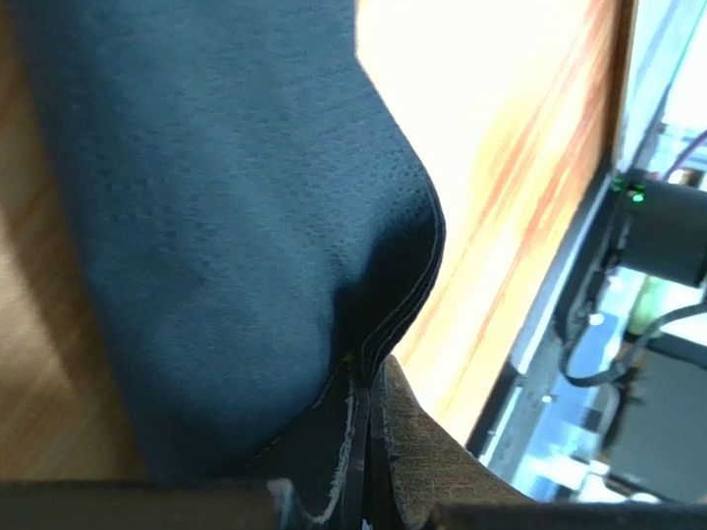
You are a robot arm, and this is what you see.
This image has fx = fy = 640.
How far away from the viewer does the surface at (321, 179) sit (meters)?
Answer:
0.10m or so.
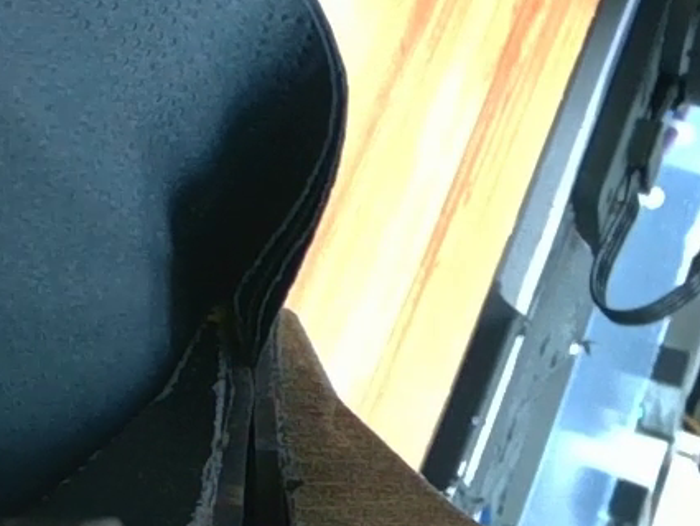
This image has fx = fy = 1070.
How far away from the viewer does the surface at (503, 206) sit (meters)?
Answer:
0.29m or so.
